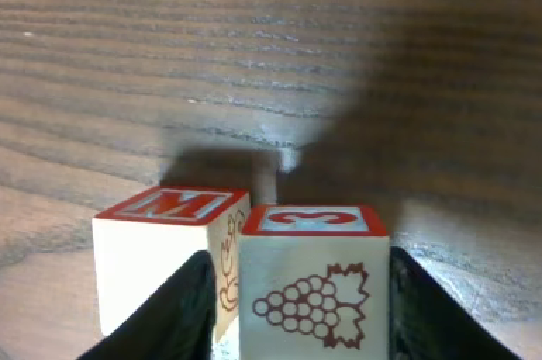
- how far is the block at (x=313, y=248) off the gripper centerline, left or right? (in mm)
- 4 mm right or so.
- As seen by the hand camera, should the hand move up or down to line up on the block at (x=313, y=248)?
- Shift up, then it points at the block at (x=313, y=248).
